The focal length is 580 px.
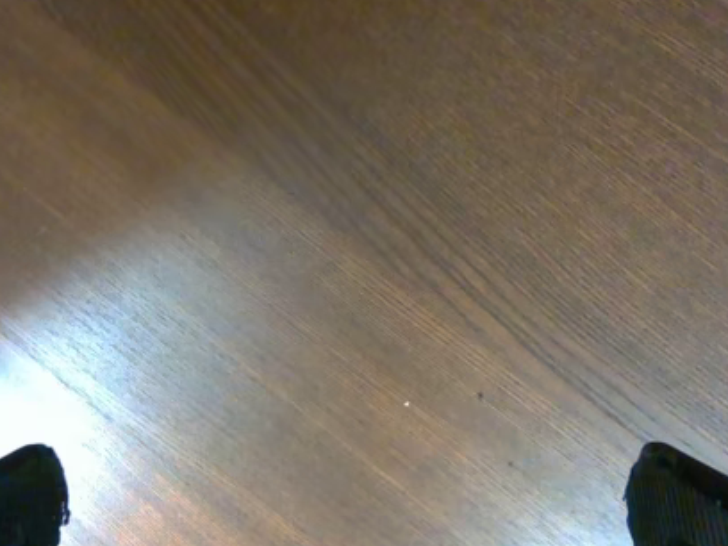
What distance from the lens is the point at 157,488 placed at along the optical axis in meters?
0.377

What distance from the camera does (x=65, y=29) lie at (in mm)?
303

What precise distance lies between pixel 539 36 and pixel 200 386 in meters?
0.259

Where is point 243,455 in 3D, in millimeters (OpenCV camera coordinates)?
(-73, 110, 349)

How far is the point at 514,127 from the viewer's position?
255mm

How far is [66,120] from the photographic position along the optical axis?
318 mm

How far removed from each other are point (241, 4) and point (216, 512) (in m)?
0.299

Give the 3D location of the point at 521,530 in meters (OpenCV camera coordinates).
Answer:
(0.084, 0.137, 0.309)

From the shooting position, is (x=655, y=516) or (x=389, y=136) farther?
(x=389, y=136)

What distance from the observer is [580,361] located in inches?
10.86

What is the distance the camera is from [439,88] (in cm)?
25.9

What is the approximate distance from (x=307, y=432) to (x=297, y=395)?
24mm

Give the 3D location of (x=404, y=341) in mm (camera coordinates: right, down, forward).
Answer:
(20, 35, 298)

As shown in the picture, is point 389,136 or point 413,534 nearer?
point 389,136

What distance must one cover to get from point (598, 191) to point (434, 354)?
110 millimetres

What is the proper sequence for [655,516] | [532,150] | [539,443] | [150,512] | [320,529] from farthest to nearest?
1. [150,512]
2. [320,529]
3. [539,443]
4. [532,150]
5. [655,516]

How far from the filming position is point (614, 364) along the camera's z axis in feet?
0.892

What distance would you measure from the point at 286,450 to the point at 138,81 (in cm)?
22.0

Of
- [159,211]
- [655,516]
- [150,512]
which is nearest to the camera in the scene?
[655,516]

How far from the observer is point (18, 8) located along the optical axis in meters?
0.308

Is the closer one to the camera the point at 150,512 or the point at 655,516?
the point at 655,516

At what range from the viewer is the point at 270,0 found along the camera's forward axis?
269mm

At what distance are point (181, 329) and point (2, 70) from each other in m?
0.178
